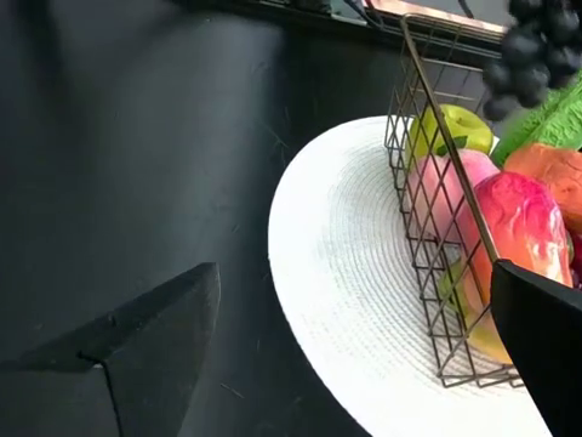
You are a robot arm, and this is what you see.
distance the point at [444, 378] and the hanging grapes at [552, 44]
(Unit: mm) It's about 216 millimetres.
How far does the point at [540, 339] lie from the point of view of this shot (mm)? The depth is 80 millimetres.
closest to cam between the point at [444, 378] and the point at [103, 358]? Looks like the point at [103, 358].
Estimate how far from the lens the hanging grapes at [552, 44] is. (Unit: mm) It's 218 millimetres away.
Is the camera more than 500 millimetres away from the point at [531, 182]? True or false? False.
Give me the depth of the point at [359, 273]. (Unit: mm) It's about 292 millimetres away.
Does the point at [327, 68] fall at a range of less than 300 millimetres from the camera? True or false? False.
